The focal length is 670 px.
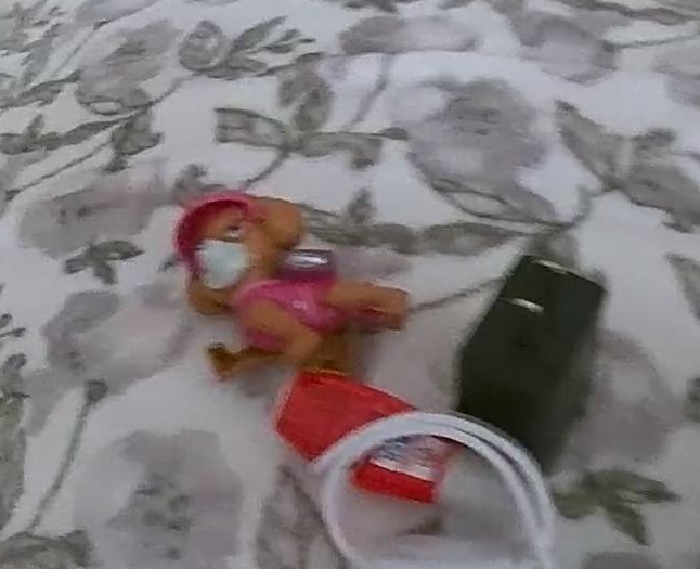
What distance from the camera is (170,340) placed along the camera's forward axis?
0.232m

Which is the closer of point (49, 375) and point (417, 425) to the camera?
point (417, 425)

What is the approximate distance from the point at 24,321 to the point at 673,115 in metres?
0.284

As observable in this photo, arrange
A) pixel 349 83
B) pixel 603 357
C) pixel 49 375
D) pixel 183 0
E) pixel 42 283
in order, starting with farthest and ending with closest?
pixel 183 0, pixel 349 83, pixel 42 283, pixel 49 375, pixel 603 357

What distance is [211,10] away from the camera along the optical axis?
362 millimetres

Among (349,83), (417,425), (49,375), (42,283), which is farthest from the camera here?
(349,83)

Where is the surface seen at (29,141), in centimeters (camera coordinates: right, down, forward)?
(-17.4, -8.1, 32.4)

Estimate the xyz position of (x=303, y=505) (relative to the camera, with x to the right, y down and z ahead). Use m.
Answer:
(-0.015, 0.064, 0.190)

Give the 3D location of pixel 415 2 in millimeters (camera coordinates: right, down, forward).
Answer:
(27, -151, 333)

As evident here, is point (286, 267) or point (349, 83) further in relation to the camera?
point (349, 83)

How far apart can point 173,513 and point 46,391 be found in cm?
7.6

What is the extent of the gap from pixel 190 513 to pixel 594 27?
283 mm

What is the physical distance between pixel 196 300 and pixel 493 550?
0.419ft

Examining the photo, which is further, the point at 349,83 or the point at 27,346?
the point at 349,83

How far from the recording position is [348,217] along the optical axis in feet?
0.817

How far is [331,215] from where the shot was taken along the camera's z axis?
251 mm

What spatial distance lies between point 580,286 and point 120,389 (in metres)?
0.157

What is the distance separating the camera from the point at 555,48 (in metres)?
0.296

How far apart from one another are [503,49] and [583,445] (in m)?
0.198

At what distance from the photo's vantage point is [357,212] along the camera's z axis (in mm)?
249

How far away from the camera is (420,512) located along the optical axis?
182mm

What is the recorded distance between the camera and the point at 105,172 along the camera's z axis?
0.291 meters

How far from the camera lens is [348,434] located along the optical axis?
17.6cm
